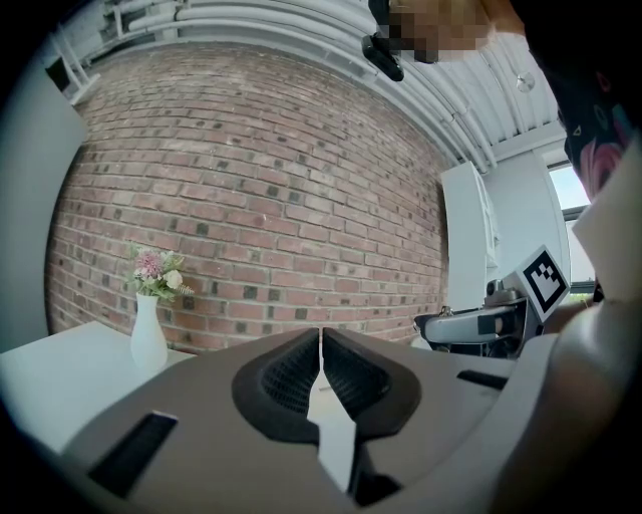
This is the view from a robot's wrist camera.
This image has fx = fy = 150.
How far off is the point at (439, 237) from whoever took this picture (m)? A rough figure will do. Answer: 0.96m
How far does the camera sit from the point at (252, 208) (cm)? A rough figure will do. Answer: 49cm
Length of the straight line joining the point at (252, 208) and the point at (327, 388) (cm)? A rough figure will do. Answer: 57cm
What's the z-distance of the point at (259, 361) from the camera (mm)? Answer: 55mm
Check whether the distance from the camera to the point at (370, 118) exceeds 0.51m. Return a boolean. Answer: true
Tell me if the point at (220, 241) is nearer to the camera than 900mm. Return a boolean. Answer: true
